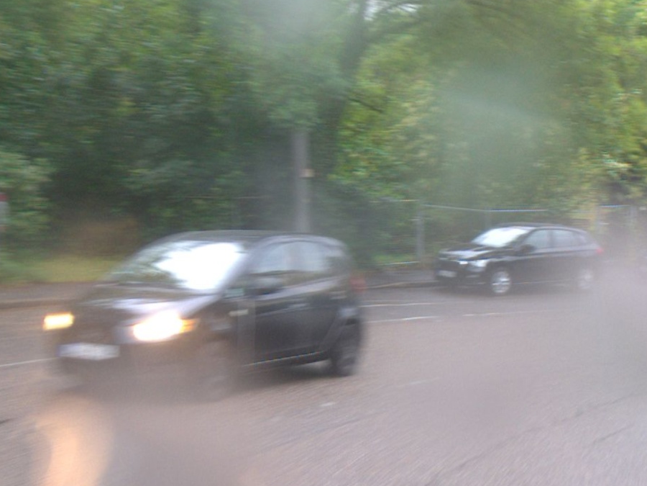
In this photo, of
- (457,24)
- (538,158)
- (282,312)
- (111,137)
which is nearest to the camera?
(282,312)

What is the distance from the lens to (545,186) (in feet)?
104

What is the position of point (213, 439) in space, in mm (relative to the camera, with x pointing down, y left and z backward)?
(1420, 836, -8839)

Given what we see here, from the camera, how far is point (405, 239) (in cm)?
3105

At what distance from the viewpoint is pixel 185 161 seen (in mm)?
26904

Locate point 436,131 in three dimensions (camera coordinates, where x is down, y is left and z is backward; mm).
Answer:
(-3021, -3228, -33027)

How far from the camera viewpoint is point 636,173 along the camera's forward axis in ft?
107

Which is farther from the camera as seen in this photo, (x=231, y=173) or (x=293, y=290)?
(x=231, y=173)

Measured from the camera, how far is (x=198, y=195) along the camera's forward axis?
27671 millimetres

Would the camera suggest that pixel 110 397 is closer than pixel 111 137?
Yes

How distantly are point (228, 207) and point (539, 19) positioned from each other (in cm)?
806

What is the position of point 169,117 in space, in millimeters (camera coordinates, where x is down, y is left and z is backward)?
(-2766, 3572, -27256)

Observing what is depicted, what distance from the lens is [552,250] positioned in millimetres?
25713

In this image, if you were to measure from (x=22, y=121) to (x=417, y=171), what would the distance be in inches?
431

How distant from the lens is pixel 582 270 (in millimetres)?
26236

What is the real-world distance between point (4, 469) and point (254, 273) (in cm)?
438

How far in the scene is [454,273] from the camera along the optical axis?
24.8m

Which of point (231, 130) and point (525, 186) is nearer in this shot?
point (231, 130)

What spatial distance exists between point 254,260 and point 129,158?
18152 mm

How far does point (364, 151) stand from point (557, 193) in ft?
18.4

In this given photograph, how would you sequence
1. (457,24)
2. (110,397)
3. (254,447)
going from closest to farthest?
1. (254,447)
2. (110,397)
3. (457,24)

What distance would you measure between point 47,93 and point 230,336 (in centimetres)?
1801

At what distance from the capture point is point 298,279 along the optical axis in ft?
39.0
